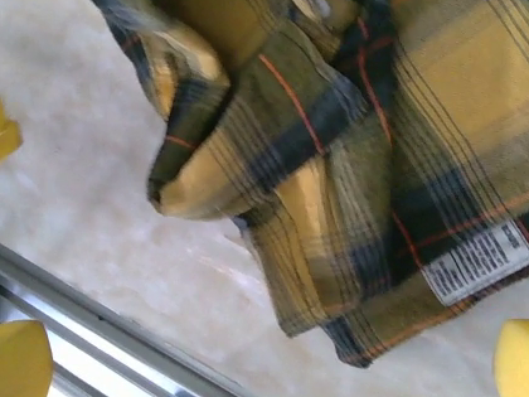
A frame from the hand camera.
Set the gripper width for the white care label at column 498, row 252: how wide is it, in inches? No need to be exact. Leave out the unit.
Answer:
1
How far does the white care label at column 498, row 252 lie from the point of view of this shot, in inches? No need to be exact. Leave out the unit.
Answer:
9
What's the camera's distance to the plaid cloth at column 436, row 83, in inches? No need to be exact. Leave out the unit.
Answer:
8
